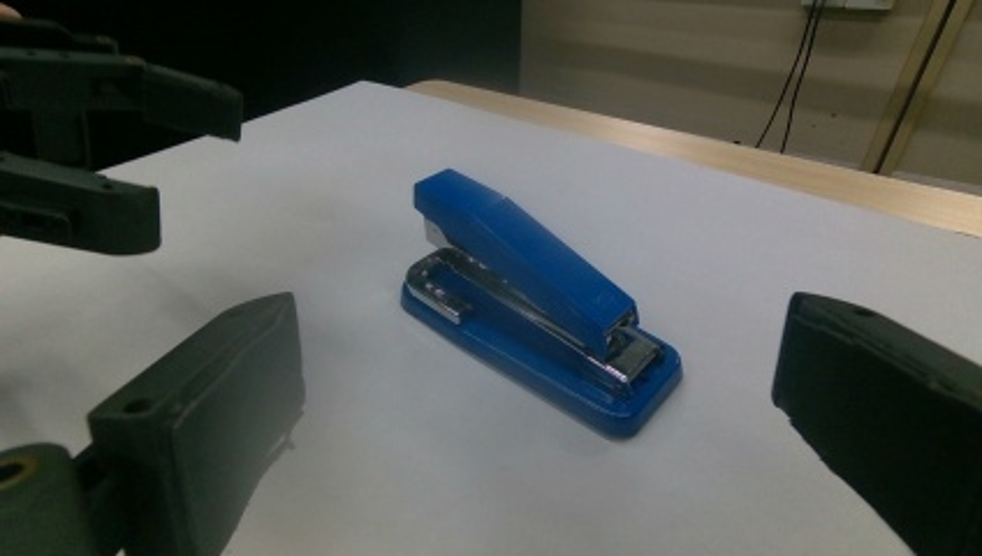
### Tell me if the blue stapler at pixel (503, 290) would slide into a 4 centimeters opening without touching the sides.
no

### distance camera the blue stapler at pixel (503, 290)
approx. 22 centimeters

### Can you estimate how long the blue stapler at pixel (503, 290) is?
approx. 13 centimeters

